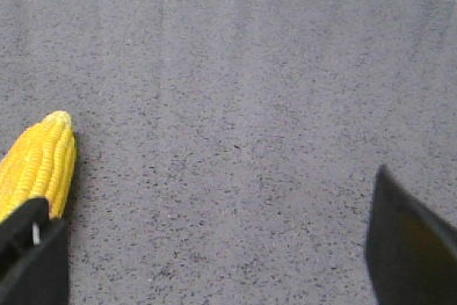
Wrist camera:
fingertips to the corn at x=37, y=166, forward component along the gripper's pointing direction only, in millimetres?
Answer: About 210 mm.
how much to nudge the hand left or right for the corn at x=37, y=166
Use millimetres.
Answer: Left by 106 mm.
